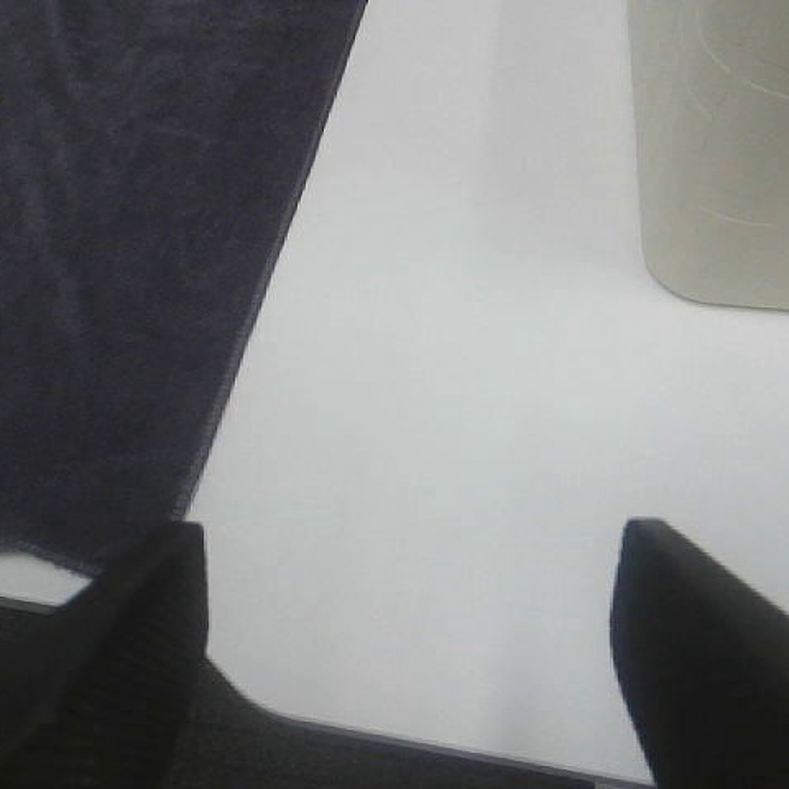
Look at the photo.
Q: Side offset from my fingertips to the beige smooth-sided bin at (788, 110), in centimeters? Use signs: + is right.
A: 13.6
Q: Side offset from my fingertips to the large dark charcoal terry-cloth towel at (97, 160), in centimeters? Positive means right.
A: -16.9
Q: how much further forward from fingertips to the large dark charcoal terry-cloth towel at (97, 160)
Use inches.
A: 15.1
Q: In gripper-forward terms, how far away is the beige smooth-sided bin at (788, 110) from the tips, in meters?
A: 0.199
